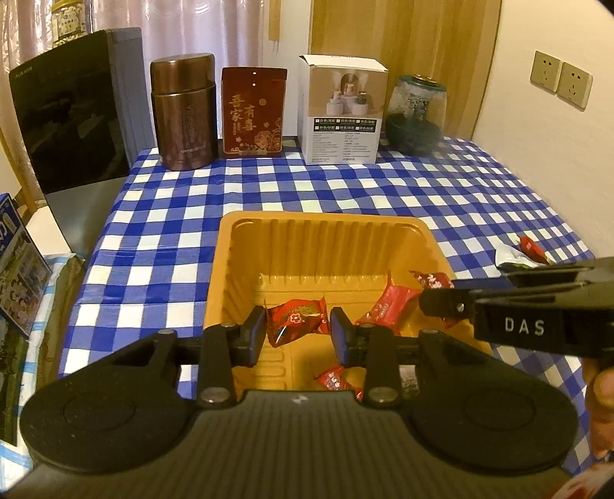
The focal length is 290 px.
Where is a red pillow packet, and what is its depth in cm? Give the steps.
Location: (292, 319)
Edges: (291, 300), (300, 337)
Size in the image = √((300 - 291)² + (337 - 300)²) = 38 px
Actual size ≈ 2.1 cm
Depth = focal length × actual size / size in the image = 290 × 2.1 / 38 = 16.0 cm
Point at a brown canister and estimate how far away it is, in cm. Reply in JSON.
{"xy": [184, 103], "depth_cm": 39.2}
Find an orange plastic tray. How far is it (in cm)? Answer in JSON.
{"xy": [271, 257], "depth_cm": 29.3}
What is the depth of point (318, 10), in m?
0.411
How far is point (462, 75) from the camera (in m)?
0.551
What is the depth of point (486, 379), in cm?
5.7
